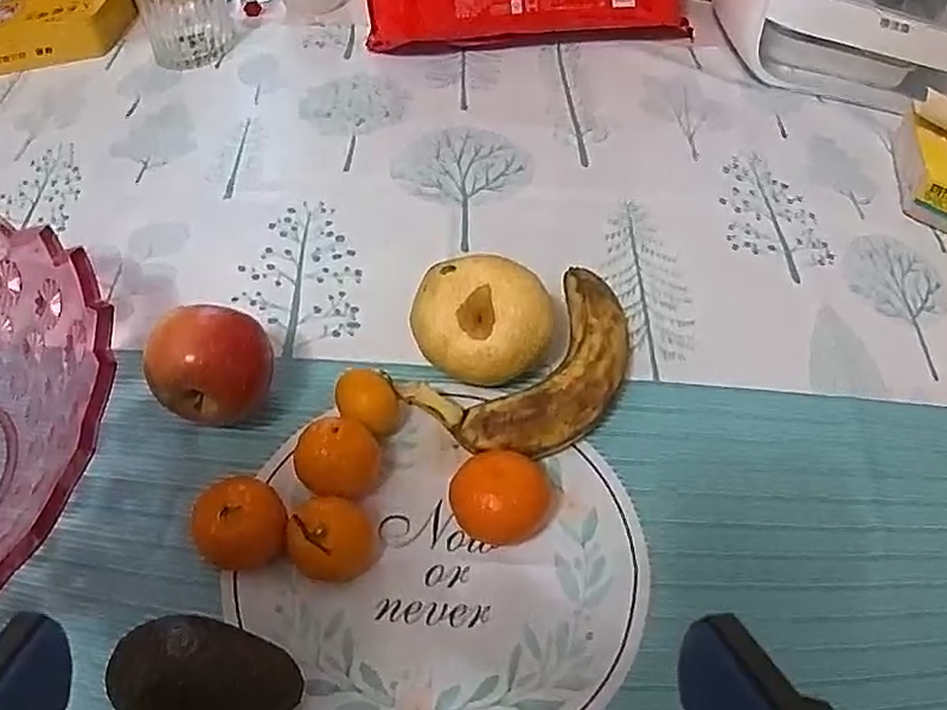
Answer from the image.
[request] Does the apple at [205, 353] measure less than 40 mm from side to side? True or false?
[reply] False.
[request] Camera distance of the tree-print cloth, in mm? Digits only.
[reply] 353
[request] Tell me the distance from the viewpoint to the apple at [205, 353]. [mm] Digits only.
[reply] 343
